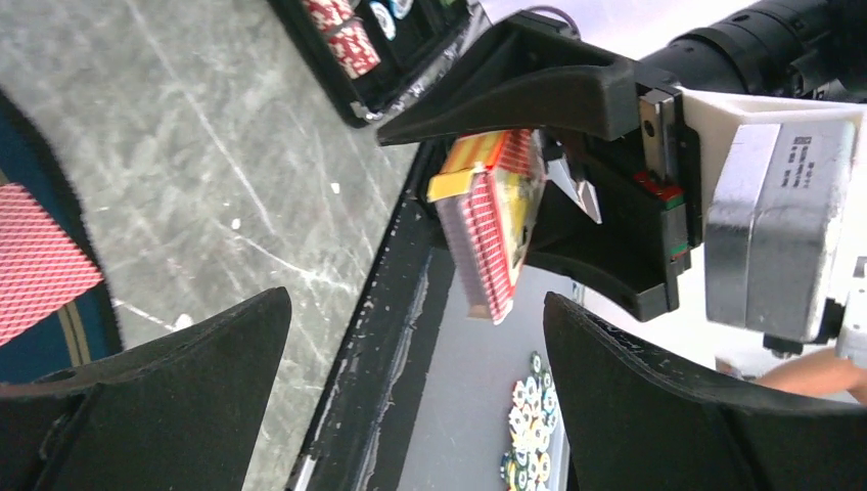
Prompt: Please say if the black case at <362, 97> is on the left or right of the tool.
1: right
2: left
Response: 2

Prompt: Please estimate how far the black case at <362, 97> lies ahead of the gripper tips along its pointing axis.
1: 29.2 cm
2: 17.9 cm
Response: 1

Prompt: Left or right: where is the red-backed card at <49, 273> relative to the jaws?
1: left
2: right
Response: 1

